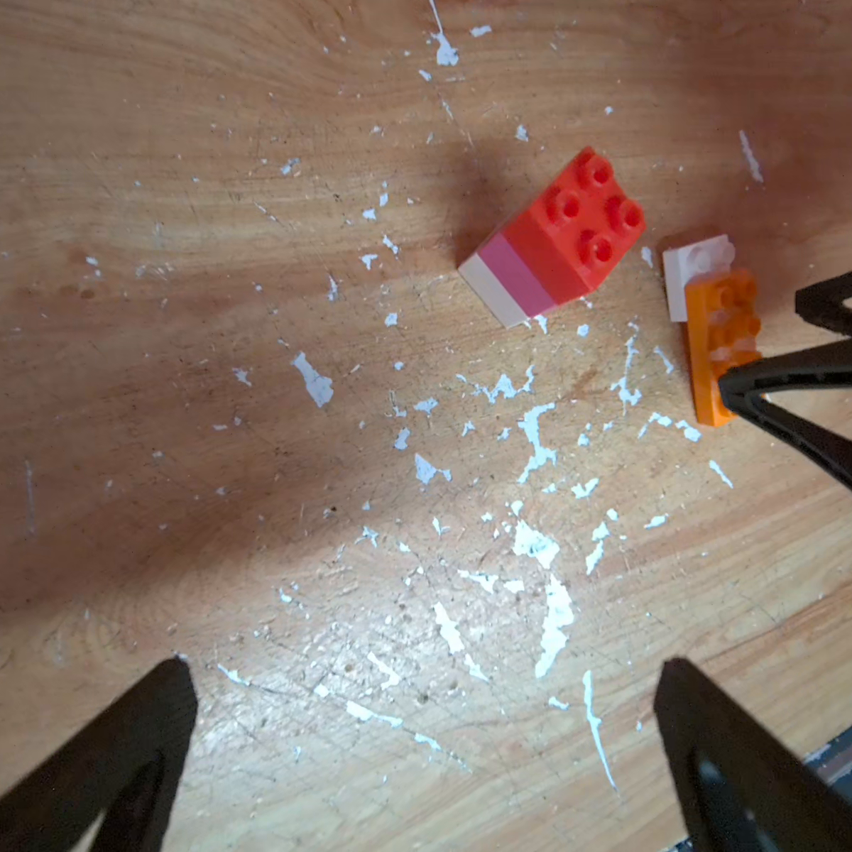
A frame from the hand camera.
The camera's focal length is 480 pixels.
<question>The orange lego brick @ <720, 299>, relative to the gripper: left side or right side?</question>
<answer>Right, as far as I can tell.</answer>
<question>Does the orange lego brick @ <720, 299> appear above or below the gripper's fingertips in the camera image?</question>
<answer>The orange lego brick @ <720, 299> appears above the gripper's fingertips in the camera image.</answer>
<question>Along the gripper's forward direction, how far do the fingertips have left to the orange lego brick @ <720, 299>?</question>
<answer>I'd say 15.2 cm.</answer>
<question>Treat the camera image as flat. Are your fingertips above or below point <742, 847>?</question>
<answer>In the camera image, the fingertips are above point <742, 847>.</answer>
